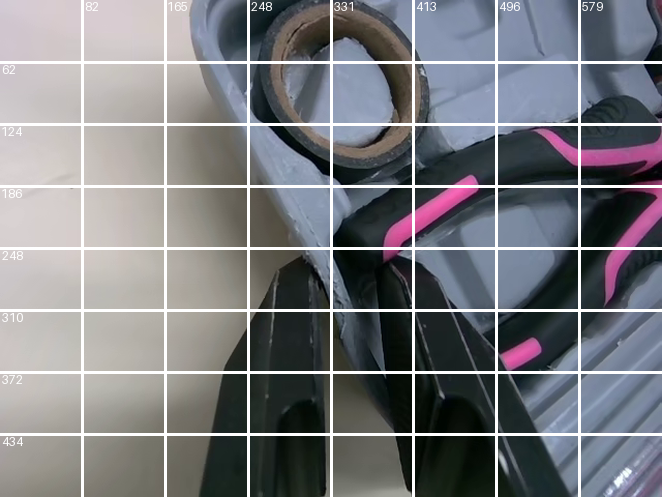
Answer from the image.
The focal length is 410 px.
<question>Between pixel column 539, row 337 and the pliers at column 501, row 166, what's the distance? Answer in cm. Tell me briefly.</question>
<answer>Roughly 4.4 cm in a straight line.</answer>
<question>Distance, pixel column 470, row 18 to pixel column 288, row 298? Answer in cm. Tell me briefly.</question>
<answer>Approximately 10.2 cm.</answer>
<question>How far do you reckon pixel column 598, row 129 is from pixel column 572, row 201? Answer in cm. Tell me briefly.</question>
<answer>About 2.3 cm apart.</answer>
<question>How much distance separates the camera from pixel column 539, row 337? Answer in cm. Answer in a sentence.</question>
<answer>The camera is 10.1 cm from pixel column 539, row 337.</answer>
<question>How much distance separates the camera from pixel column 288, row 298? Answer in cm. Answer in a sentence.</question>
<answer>That's 7.3 cm.</answer>
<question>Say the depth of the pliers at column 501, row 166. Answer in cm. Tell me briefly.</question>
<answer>Estimated at 9.5 cm.</answer>
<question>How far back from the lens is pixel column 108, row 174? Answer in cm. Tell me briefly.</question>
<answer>Depth: 11.0 cm.</answer>
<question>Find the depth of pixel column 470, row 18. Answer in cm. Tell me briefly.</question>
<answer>Depth: 11.8 cm.</answer>
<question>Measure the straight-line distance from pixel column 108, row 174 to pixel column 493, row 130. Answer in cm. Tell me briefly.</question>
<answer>10.4 cm or so.</answer>
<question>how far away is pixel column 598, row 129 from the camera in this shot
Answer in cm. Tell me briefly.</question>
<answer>About 10.6 cm.</answer>
